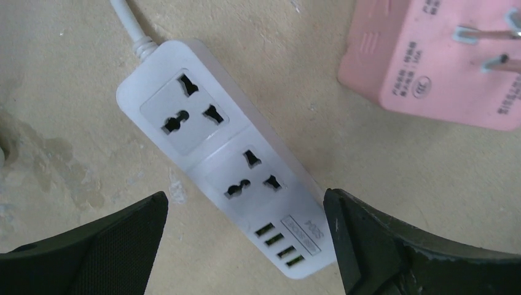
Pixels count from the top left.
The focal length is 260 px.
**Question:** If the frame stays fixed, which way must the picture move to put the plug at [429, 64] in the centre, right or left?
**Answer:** Left

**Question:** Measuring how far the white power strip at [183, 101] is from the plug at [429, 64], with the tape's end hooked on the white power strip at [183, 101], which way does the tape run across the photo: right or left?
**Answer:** Right

